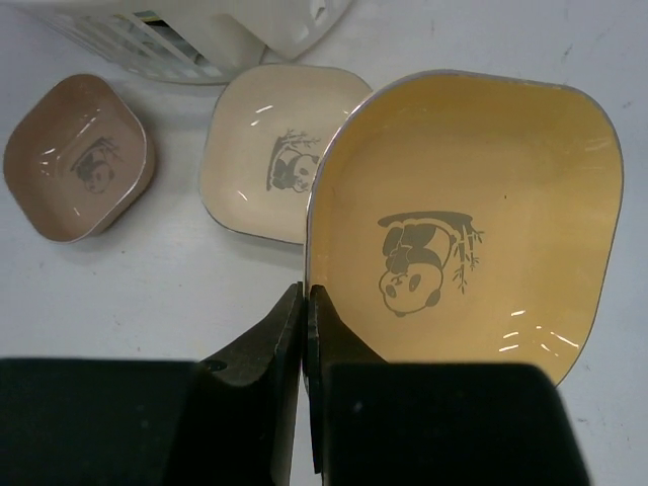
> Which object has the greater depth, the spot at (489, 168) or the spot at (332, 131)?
the spot at (332, 131)
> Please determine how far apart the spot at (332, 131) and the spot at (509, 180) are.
187 mm
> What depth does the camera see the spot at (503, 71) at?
315 mm
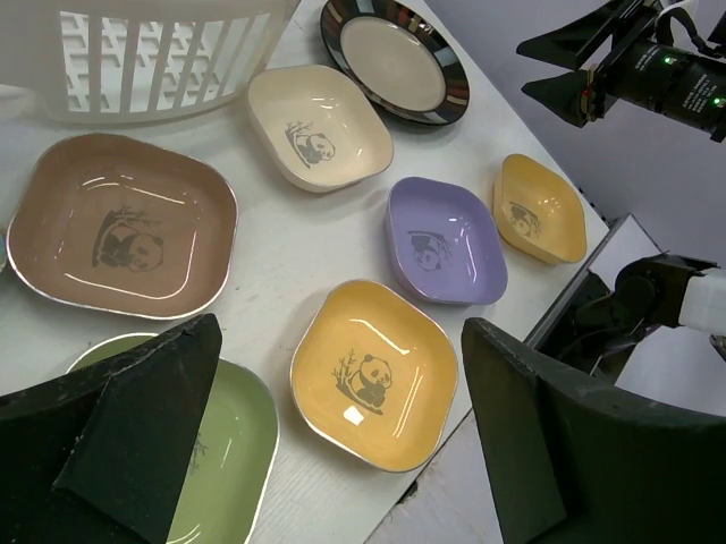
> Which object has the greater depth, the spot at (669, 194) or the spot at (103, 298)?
the spot at (669, 194)
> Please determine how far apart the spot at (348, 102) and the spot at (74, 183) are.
290 mm
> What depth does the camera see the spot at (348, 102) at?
497 mm
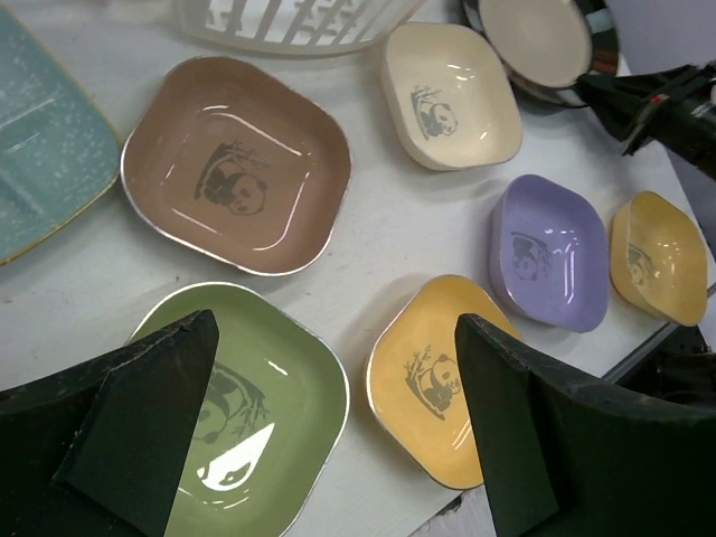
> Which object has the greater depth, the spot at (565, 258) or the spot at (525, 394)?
the spot at (565, 258)
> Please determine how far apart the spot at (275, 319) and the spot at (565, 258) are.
325 mm
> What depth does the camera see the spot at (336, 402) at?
300 mm
